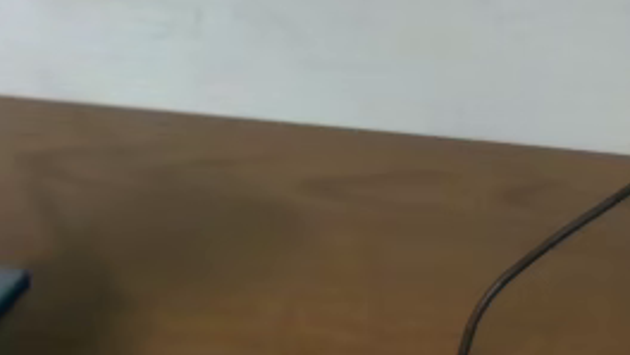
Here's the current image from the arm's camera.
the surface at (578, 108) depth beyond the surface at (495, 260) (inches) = 5.4
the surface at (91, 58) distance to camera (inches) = 26.1
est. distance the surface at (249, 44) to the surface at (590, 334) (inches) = 14.2
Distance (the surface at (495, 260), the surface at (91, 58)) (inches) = 14.8
